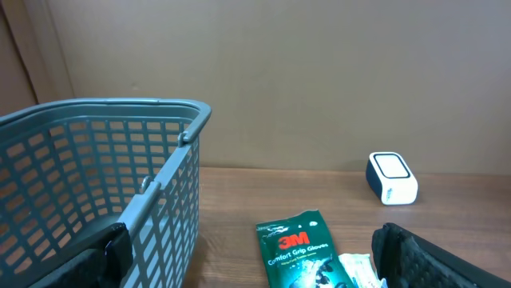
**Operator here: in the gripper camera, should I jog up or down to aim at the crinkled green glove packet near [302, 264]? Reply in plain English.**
Should be down.

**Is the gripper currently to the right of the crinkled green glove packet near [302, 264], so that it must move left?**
no

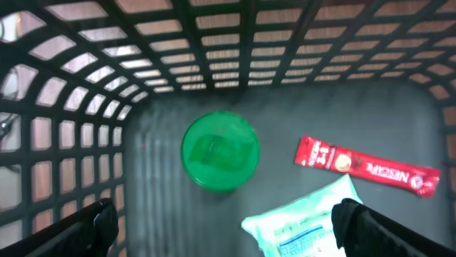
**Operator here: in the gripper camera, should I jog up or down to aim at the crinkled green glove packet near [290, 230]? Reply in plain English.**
Should be down.

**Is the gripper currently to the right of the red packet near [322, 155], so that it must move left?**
no

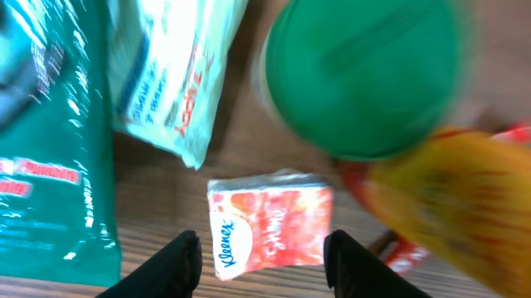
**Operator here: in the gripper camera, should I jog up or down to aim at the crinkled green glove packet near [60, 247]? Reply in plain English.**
Should be down.

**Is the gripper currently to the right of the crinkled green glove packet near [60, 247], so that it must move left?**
yes

